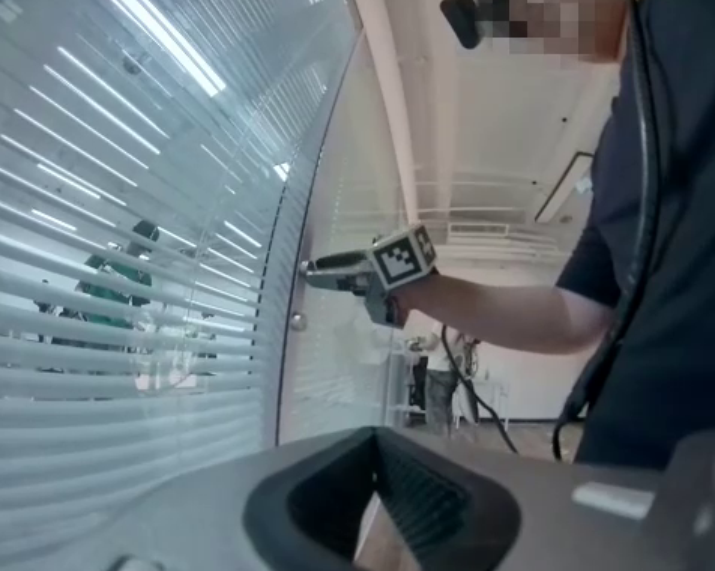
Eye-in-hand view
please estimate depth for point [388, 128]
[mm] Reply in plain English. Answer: Relative to the camera, point [388, 128] sits at a depth of 1245 mm.
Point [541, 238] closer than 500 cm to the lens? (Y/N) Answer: Y.
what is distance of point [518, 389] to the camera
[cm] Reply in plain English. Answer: Point [518, 389] lies at roughly 276.3 cm from the camera.
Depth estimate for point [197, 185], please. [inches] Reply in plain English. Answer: Relative to the camera, point [197, 185] sits at a depth of 9.1 in.
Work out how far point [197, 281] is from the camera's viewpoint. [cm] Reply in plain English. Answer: Point [197, 281] is at a depth of 23.5 cm.
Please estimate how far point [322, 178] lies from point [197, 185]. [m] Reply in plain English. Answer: The segment joining point [322, 178] and point [197, 185] has a length of 0.294 m.
